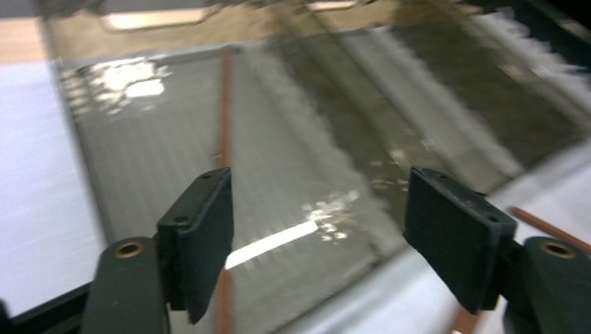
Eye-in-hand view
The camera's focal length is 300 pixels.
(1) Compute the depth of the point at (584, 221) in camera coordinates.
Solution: 291 millimetres.
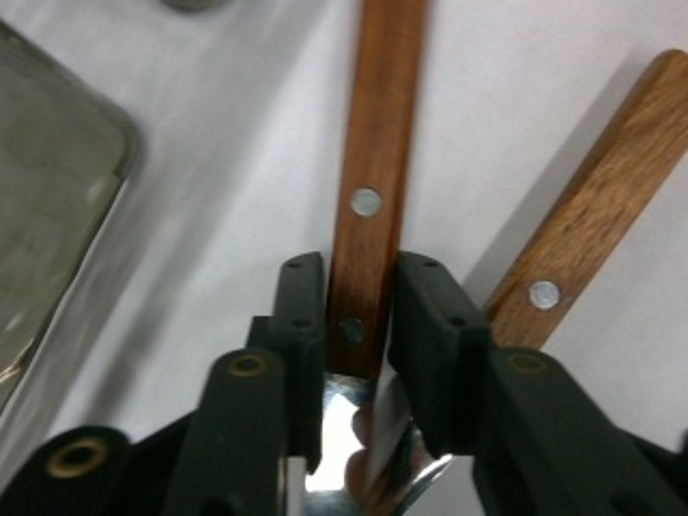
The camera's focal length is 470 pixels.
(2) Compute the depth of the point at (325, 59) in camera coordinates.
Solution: 111 millimetres.
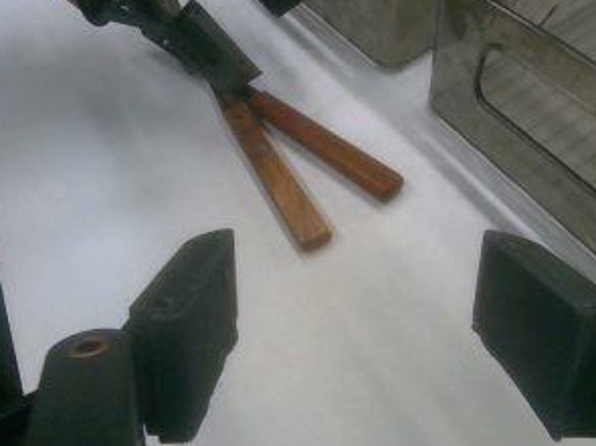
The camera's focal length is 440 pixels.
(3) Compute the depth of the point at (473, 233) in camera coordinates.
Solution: 198 millimetres.
